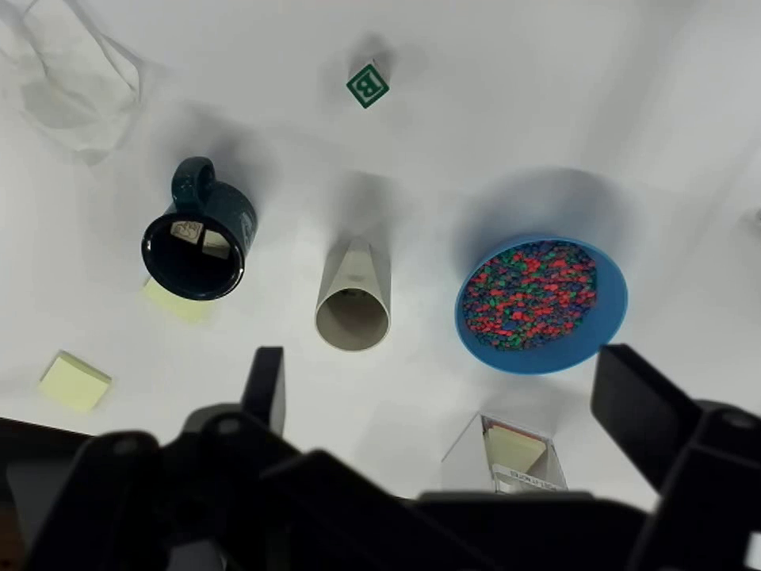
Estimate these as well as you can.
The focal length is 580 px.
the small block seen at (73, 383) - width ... 7.9 centimetres
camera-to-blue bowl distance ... 64.7 centimetres
